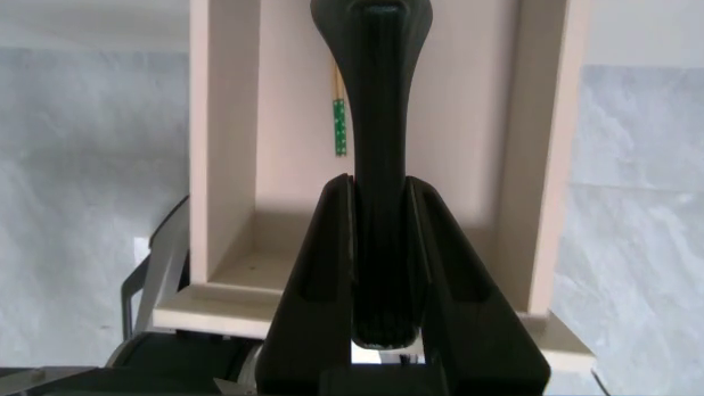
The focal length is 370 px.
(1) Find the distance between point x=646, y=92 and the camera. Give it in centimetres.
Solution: approximately 78.7 centimetres
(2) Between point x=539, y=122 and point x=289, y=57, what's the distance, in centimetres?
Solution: approximately 32.3 centimetres
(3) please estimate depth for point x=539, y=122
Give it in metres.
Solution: approximately 0.350 metres
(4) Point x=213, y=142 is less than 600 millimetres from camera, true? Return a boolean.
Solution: true
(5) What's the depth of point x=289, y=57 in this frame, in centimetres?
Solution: approximately 50.1 centimetres
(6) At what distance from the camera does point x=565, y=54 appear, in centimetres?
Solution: approximately 31.0 centimetres
